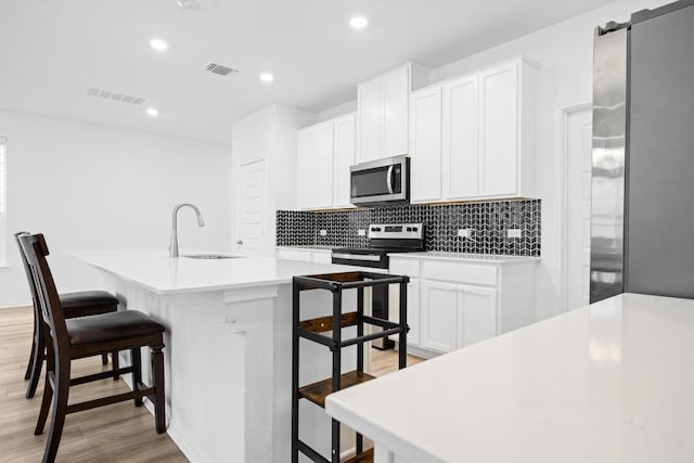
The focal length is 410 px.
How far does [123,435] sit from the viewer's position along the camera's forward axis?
2119 mm

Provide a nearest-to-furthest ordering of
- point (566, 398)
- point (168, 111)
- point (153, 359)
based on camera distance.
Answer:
point (566, 398) < point (153, 359) < point (168, 111)

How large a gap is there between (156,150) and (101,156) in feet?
2.64

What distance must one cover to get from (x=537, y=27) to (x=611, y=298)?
3.02 metres

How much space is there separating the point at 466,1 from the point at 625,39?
2.14 metres

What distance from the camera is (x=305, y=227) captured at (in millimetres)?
5461

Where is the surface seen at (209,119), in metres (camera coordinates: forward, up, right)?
(5.75, 1.57, -1.93)

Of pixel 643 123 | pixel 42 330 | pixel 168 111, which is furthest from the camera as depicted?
pixel 168 111

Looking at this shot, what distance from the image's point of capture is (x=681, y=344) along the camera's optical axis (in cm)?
56

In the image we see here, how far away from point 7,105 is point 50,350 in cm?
454

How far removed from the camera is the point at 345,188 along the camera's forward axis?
15.2 ft

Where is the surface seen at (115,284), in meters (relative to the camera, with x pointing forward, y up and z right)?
(3.18, -0.41, -1.80)

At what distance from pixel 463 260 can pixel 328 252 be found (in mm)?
1707

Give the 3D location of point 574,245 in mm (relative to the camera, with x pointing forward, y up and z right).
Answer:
(3064, -106, 1701)

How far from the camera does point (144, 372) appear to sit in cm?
259

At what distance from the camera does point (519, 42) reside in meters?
3.36

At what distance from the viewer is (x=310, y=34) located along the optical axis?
10.7 ft

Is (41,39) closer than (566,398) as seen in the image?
No

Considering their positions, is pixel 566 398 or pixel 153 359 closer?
pixel 566 398

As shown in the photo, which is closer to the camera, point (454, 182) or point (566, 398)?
point (566, 398)

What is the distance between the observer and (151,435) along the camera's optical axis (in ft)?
6.93

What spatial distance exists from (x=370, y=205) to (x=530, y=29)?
7.00 feet

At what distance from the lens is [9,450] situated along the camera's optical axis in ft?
6.44
